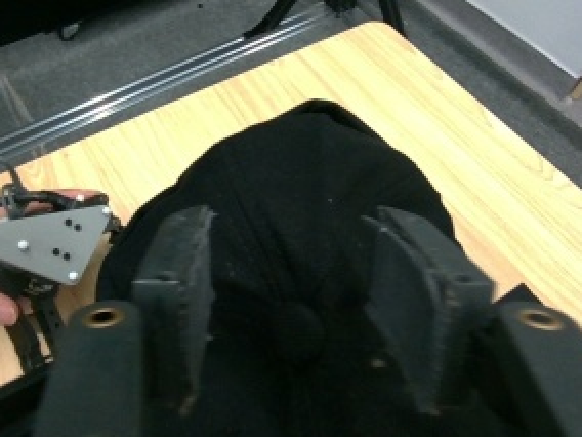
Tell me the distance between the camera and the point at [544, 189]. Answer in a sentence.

In camera coordinates, the point at [544, 189] has a depth of 476 millimeters.

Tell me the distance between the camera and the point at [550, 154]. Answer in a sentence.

In camera coordinates, the point at [550, 154] has a depth of 1309 millimeters.

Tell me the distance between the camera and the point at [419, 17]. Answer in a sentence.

In camera coordinates, the point at [419, 17] has a depth of 1597 millimeters.

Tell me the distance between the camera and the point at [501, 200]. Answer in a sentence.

In camera coordinates, the point at [501, 200] has a depth of 465 millimeters.

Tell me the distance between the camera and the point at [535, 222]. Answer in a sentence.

In camera coordinates, the point at [535, 222] has a depth of 454 millimeters.

